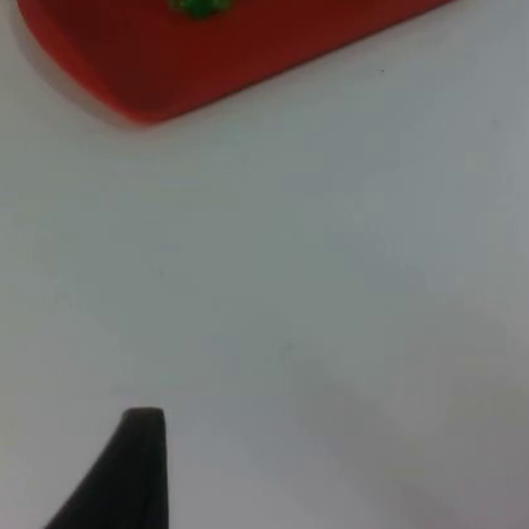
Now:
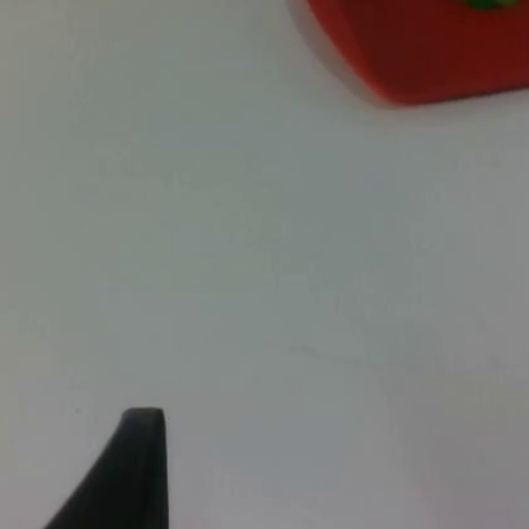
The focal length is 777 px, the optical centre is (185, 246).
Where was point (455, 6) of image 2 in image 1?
[179, 18]
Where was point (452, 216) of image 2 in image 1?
[224, 218]
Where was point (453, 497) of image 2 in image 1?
[288, 489]
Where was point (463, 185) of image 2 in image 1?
[227, 186]
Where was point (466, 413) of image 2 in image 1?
[280, 403]
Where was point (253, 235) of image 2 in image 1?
[41, 287]
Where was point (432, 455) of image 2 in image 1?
[261, 454]
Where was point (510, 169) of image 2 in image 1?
[264, 161]
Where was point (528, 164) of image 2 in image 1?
[278, 153]
